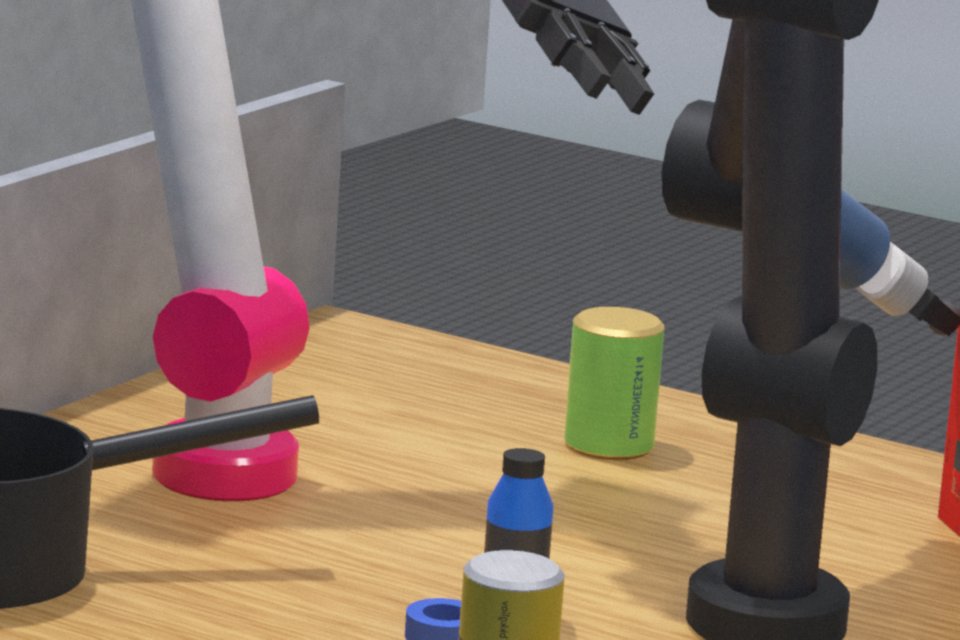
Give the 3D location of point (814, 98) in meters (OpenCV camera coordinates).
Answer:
(0.225, -0.149, 2.515)

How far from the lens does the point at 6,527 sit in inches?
102.97

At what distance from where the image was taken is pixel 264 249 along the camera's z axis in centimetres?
329.0

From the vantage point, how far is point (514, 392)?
3.188m

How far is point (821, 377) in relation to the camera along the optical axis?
258.3 cm

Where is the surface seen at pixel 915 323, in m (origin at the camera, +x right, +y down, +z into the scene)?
(0.784, 0.006, 6.735)

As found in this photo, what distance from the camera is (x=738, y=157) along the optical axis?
104.44 inches

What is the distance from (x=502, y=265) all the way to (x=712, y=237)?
0.500 metres

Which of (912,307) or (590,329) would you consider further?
(590,329)

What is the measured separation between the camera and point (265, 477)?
2.880 metres

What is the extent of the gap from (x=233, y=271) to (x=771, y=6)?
1.837ft

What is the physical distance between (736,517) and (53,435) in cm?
50.6

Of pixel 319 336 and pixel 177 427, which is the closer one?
pixel 177 427

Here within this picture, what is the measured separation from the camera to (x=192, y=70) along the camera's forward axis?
282.4 centimetres

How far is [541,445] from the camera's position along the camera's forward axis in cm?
305.7

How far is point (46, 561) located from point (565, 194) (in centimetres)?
484.0
